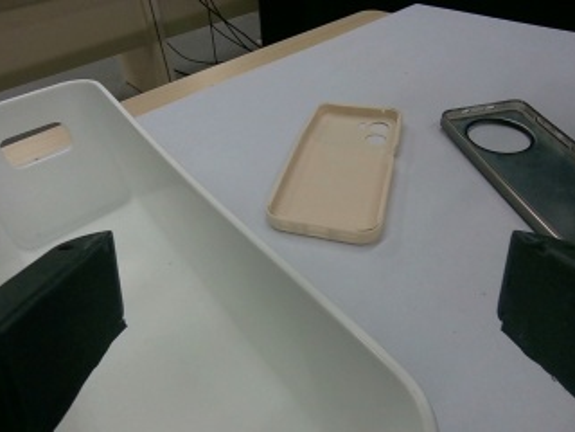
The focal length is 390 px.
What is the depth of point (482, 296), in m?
0.22
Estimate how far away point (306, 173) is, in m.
0.32
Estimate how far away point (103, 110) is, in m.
0.25
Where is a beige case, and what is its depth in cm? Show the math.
Pixel: (327, 204)
Endpoints: (287, 160), (390, 179)
Apparent span = sqrt((390 - 287)^2 + (179 - 160)^2) = 105 px
Real span: about 8.3 cm
Distance from the camera = focal length * real span / apparent span = 390 * 8.3 / 105 = 30.8 cm
